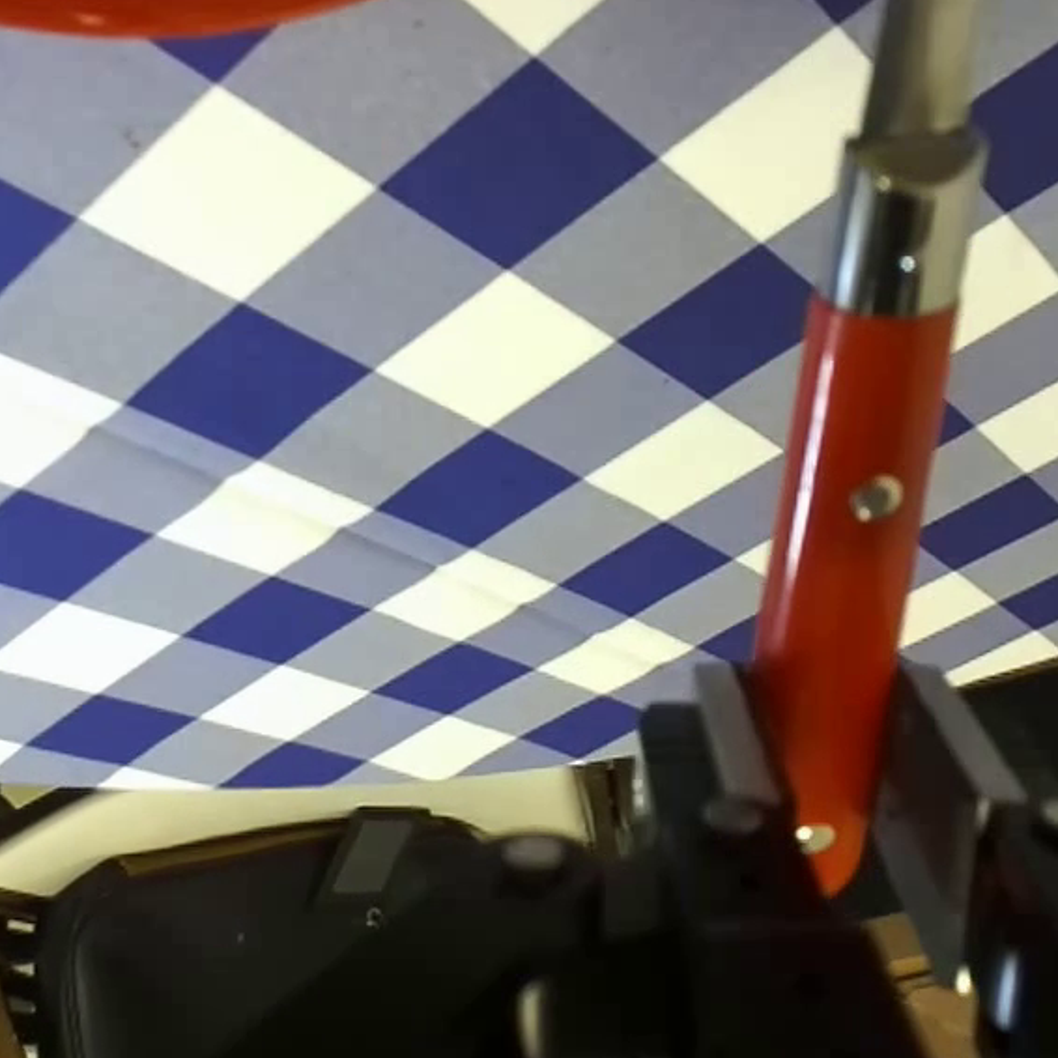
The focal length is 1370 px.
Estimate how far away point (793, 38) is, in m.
0.274
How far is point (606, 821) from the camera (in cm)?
121.7
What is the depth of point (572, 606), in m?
0.463
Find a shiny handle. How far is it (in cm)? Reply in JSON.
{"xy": [872, 354], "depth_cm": 13.1}
